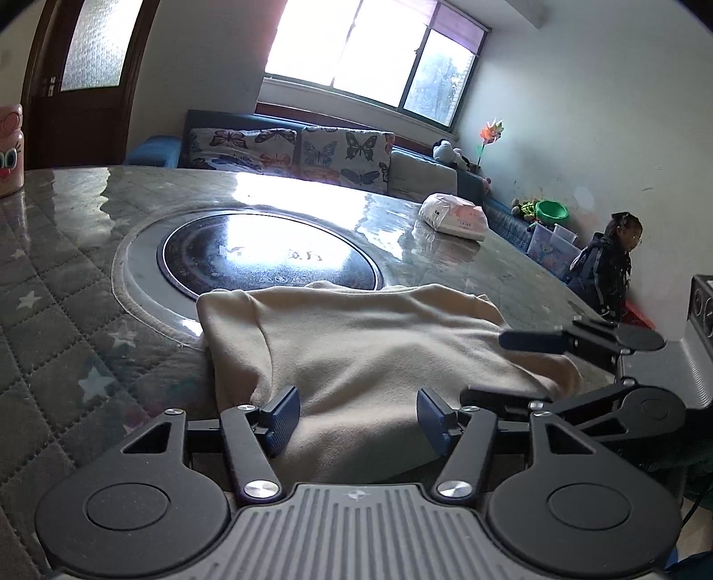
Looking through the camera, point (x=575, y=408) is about fourteen centimetres away.
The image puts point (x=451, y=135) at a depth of three hundred one centimetres.
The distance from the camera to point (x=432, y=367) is twenty centimetres.
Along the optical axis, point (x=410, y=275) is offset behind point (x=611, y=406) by twenty-five centimetres.
